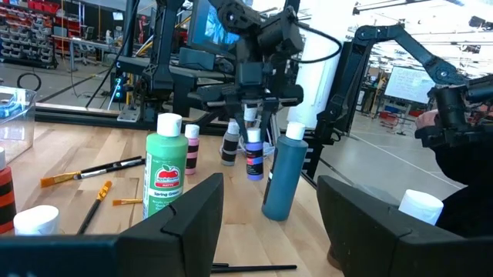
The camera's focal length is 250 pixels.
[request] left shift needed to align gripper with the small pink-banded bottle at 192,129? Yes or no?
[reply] yes
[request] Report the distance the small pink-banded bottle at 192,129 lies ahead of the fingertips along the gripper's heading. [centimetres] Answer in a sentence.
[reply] Ignoring sideways offset, the small pink-banded bottle at 192,129 is ahead of the fingertips along the tool axis by 37.8 centimetres.
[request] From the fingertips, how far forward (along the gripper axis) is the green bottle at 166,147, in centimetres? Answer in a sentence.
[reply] For the fingertips to be even with the green bottle at 166,147, the arm must advance 17.6 centimetres.
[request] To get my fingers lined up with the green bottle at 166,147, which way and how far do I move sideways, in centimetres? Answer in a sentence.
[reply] The lateral shift required before the jaws line up with the green bottle at 166,147 is 10.7 centimetres left.
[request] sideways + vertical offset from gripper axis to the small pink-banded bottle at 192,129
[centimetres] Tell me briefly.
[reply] Move 12.3 centimetres left and 9.3 centimetres down.
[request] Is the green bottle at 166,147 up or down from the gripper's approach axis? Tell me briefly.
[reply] Move the gripper down.
